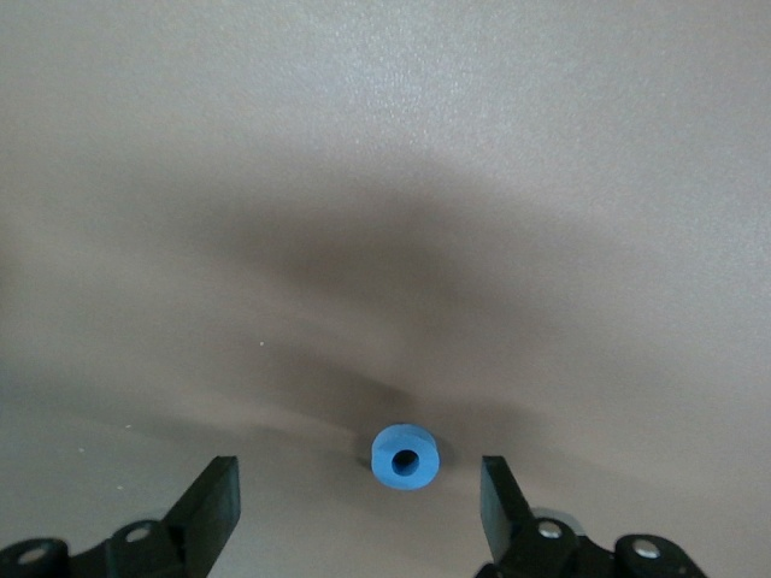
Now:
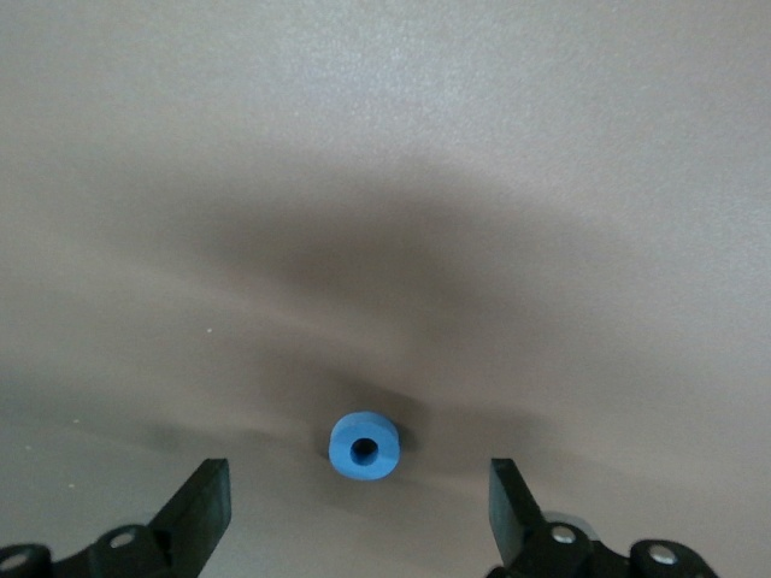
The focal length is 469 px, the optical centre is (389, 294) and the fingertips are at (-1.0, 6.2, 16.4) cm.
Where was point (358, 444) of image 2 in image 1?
[399, 456]
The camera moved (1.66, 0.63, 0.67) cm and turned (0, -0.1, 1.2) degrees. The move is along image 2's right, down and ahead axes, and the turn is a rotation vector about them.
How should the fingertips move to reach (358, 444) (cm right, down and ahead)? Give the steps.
In image 1: (399, 456)
Lens distortion: small
With the camera's turn undone = (399, 456) rotated by (0, 0.1, -1.2) degrees = (403, 456)
Shift in x = 403 − 358 = 45 px
Pixels from centre = 403 − 389 = 14 px
Depth = (focal length × move right − pixels from centre × move ahead) ÷ shift = (469 × 1.66 − 14 × 0.67) ÷ 45 = (778.54 − 9.38) ÷ 45 = 769.16 ÷ 45 = 17.1 cm
Right of the camera = (x − centre x) × depth ÷ focal length = (358 − 389) × 17.1 ÷ 469 = -1.1 cm
Down from the camera = (y − centre y) × depth ÷ focal length = (444 − 294) × 17.1 ÷ 469 = 5.5 cm
From the fingertips = (right, down, depth) − fingertips = (-1.1, 5.5, 17.1) − (-1.0, 6.2, 16.4) = (-0.1, -0.7, 0.7) cm
Is that point where the fingertips would close? maybe
